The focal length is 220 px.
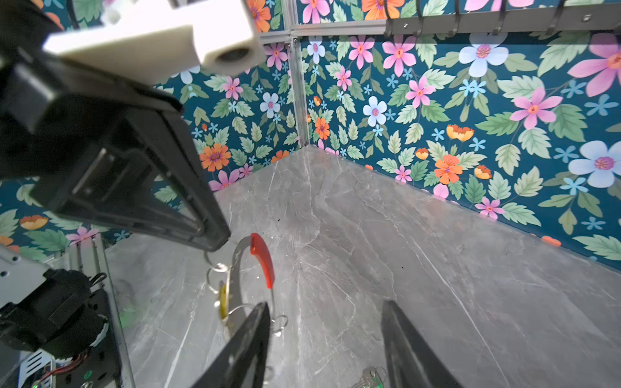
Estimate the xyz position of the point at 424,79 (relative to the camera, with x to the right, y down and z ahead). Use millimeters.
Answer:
(255, -259, 562)

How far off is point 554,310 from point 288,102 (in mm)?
927

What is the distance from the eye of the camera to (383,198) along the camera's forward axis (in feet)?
2.105

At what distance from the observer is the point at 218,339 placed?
1.228 feet

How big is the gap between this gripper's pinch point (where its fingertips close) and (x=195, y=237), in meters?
0.086

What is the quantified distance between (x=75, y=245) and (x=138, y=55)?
74.6cm

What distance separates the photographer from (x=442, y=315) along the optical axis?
0.384 meters

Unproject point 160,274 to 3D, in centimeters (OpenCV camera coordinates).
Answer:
(-36.6, 18.3, 48.2)

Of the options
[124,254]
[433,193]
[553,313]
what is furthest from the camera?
[433,193]

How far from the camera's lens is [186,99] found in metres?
0.643

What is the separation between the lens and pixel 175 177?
0.381 ft

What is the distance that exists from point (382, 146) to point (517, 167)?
35.2cm

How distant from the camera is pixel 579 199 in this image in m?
0.451

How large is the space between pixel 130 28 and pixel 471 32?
0.546m

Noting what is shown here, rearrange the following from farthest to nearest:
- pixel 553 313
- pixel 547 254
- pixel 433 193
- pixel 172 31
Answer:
pixel 433 193 > pixel 547 254 > pixel 553 313 > pixel 172 31

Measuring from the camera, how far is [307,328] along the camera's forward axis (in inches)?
14.96

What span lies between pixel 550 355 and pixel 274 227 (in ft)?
1.812

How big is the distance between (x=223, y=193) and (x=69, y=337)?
428 millimetres

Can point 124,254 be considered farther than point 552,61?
Yes

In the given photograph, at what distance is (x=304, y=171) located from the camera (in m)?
0.783

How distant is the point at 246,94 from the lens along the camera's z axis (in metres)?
0.764

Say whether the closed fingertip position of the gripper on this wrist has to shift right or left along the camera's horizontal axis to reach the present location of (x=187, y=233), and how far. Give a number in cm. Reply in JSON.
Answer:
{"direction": "left", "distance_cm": 8.0}

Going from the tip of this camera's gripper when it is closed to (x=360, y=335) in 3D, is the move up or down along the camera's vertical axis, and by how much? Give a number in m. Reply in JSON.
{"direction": "down", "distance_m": 0.183}

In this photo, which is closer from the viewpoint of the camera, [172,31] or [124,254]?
[172,31]

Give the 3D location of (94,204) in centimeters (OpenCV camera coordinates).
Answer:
(-11.8, 0.8, 11.1)

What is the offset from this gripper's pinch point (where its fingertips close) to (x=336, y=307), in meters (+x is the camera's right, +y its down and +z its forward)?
(0.022, 0.159, 0.309)

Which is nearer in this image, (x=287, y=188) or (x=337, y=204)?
(x=337, y=204)
